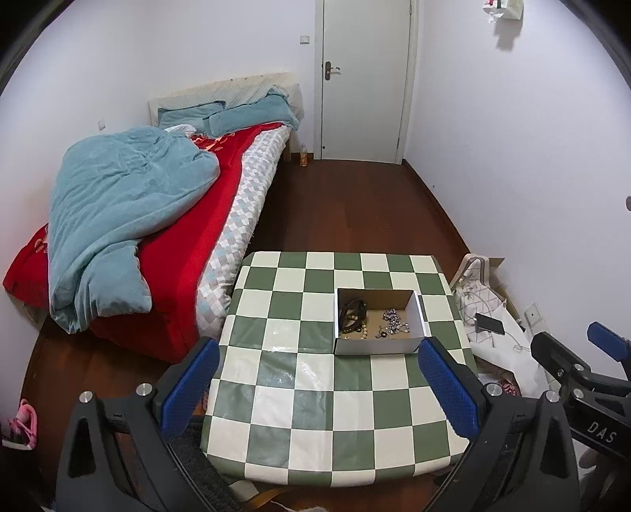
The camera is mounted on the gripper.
- In this image, which is closer: the spot at (219, 409) or the spot at (233, 321)?
- The spot at (219, 409).
- The spot at (510, 250): how much farther than the spot at (509, 367)?
- 30.9 cm.
- How much more depth does the spot at (499, 266) have than the spot at (225, 214)?
- 13.8 cm.
- What's the range from the camera to the spot at (148, 207)?
- 61.7 cm.
